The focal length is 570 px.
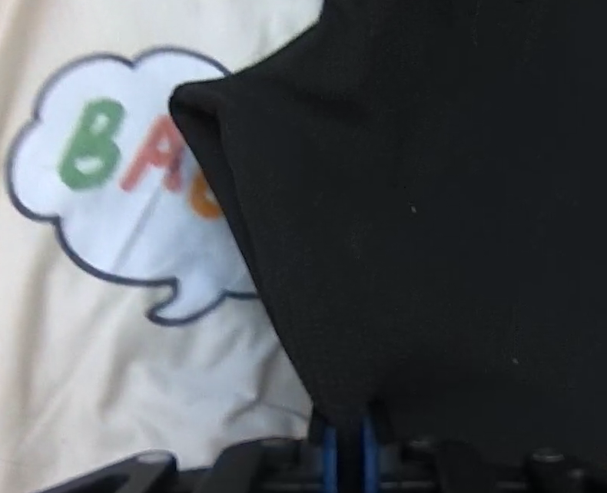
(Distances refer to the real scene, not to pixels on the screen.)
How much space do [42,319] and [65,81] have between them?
0.397ft

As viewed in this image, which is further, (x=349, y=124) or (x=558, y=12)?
(x=558, y=12)

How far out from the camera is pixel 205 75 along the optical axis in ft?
0.98

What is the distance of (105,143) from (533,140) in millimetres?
275

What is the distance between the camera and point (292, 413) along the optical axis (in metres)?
0.29

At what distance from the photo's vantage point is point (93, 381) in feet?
0.84

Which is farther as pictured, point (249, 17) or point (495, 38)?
point (495, 38)

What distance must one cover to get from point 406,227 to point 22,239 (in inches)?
7.93

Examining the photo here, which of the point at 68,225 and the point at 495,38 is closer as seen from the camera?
the point at 68,225

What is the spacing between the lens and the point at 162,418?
266mm

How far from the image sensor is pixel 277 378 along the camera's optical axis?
0.29 meters

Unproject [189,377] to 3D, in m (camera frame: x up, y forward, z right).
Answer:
(-0.065, 0.273, -0.058)

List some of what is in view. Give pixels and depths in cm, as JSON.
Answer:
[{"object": "black garment", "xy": [465, 170], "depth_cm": 33.4}]

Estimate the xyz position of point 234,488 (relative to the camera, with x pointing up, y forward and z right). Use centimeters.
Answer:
(-3.8, 8.2, -1.1)

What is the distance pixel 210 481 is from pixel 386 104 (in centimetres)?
27.0

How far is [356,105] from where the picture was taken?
1.012 feet

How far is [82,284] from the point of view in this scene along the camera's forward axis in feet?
0.85

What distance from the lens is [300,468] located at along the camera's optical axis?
0.326ft
